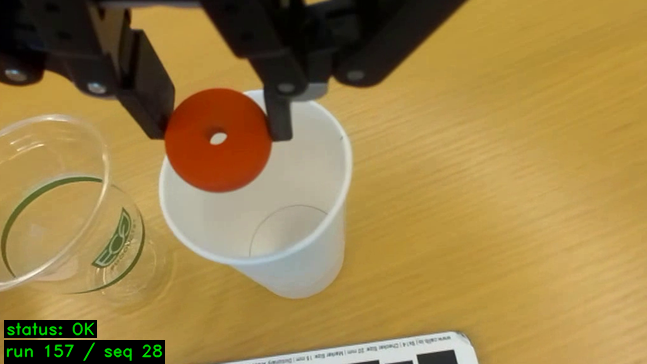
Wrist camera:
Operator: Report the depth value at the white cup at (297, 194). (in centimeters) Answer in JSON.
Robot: {"result_cm": 29.5}
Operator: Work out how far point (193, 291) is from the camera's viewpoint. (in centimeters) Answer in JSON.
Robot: {"result_cm": 29.7}
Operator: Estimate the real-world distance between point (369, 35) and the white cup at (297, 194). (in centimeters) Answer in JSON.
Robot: {"result_cm": 19.8}
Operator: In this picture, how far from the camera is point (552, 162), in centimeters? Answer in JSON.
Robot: {"result_cm": 30.5}
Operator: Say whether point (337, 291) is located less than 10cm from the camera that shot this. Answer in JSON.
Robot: {"result": false}
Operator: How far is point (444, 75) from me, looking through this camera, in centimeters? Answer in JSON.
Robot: {"result_cm": 35.3}
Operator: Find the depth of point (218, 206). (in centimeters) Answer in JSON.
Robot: {"result_cm": 25.1}
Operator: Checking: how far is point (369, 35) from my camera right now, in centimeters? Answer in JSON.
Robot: {"result_cm": 10.4}
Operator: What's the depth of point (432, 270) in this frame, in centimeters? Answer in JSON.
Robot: {"result_cm": 28.2}
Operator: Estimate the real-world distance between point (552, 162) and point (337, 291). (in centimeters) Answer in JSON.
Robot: {"result_cm": 16.1}
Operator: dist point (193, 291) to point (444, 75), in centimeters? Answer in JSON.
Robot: {"result_cm": 23.8}
